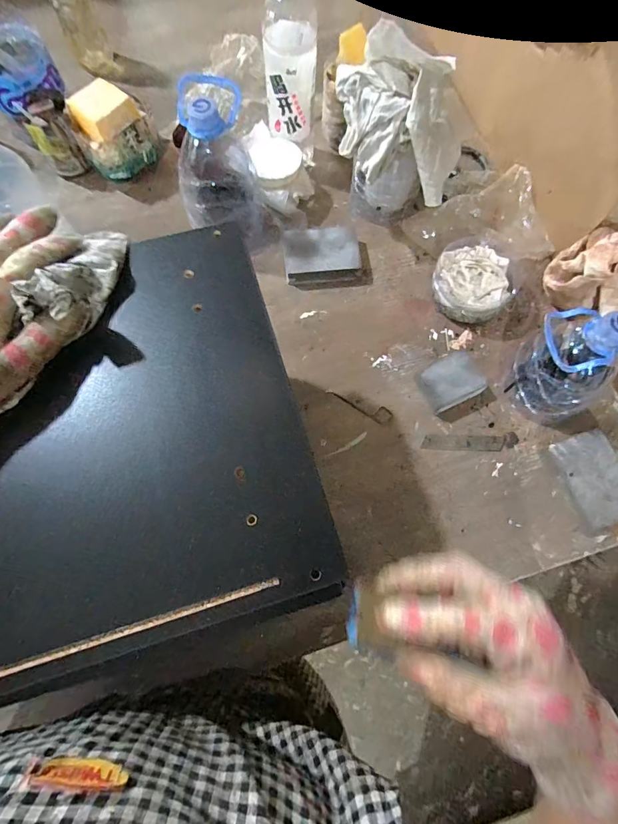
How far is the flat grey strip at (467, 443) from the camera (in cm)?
48.1
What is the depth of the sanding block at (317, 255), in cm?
54.6
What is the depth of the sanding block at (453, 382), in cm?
49.0
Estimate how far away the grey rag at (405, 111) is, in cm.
47.2
